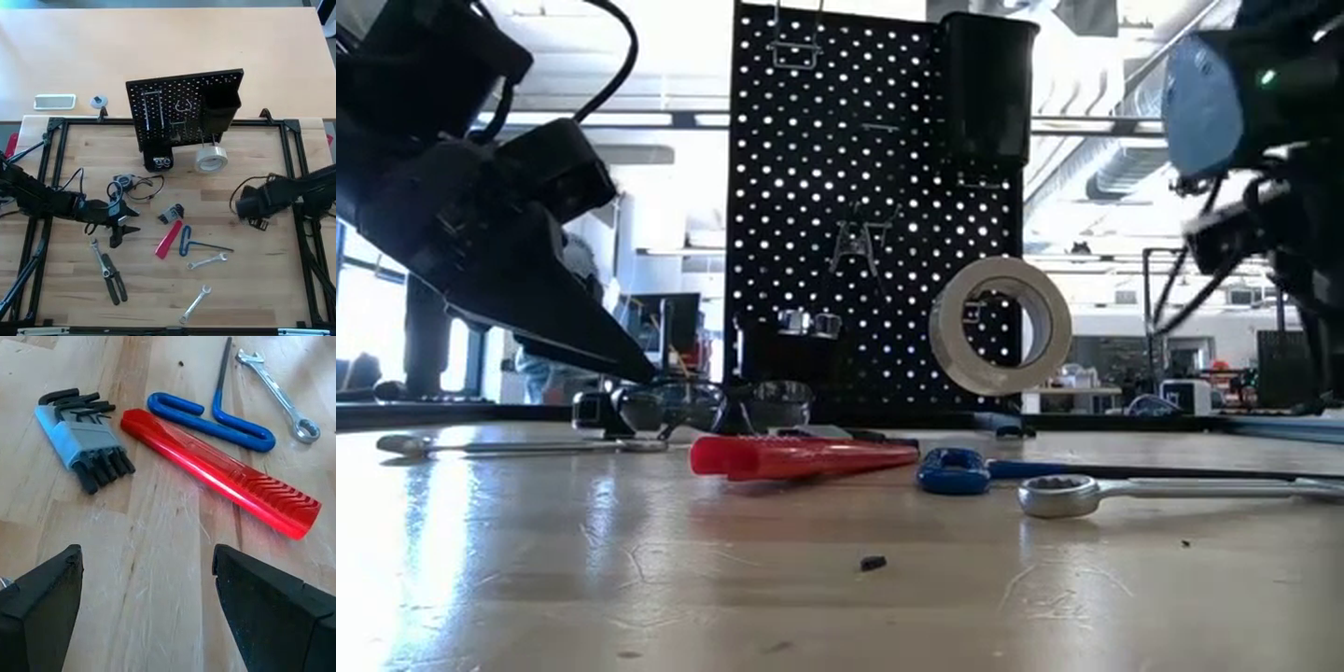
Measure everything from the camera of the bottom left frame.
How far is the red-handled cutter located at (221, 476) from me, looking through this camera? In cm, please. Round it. 20cm
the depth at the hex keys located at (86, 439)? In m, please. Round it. 0.18m
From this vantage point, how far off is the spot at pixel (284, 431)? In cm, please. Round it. 27cm
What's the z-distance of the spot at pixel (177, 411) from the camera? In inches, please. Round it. 9in
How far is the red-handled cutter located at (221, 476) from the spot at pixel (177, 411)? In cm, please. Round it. 7cm
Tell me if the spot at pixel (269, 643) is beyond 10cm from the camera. nope
